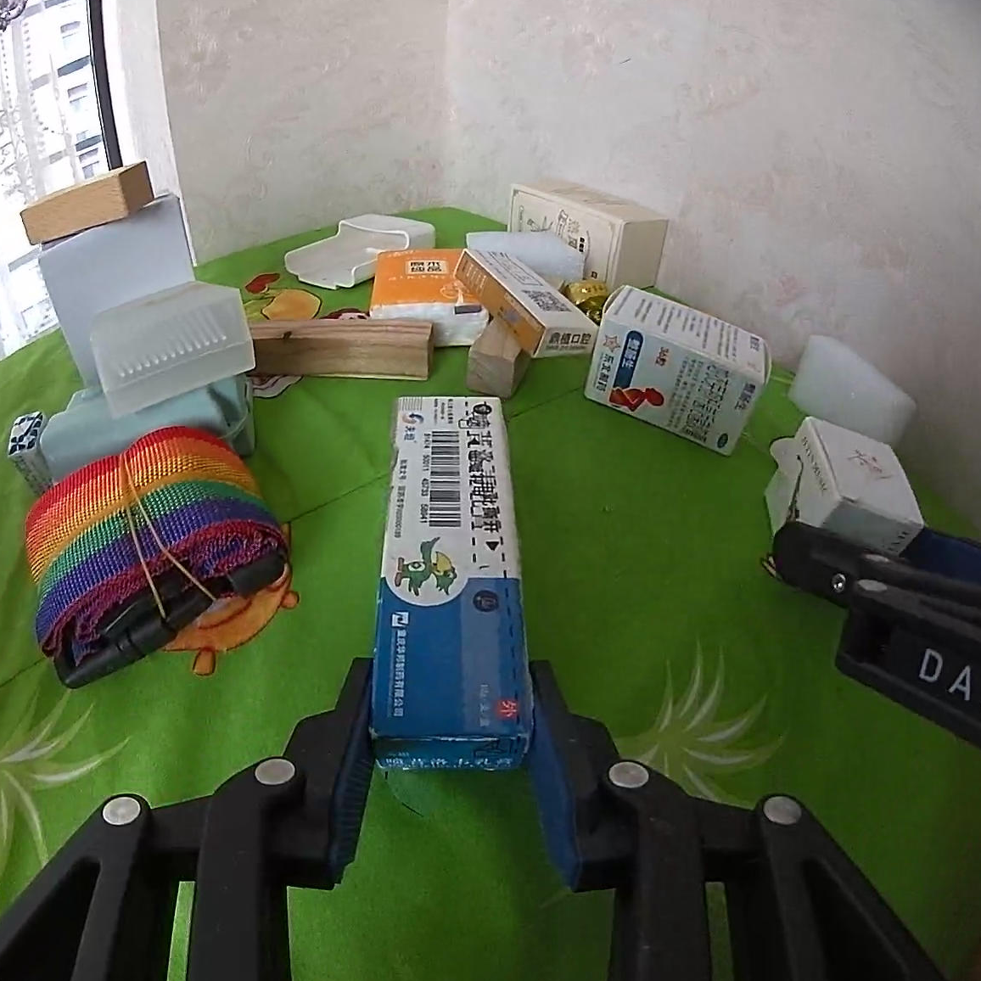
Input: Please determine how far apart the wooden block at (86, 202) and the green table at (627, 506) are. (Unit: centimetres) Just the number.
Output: 23.6
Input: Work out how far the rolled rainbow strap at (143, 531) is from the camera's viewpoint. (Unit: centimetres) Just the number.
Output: 11.6
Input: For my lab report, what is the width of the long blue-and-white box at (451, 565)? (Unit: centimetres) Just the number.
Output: 3.2
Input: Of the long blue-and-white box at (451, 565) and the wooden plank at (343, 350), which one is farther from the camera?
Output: wooden plank
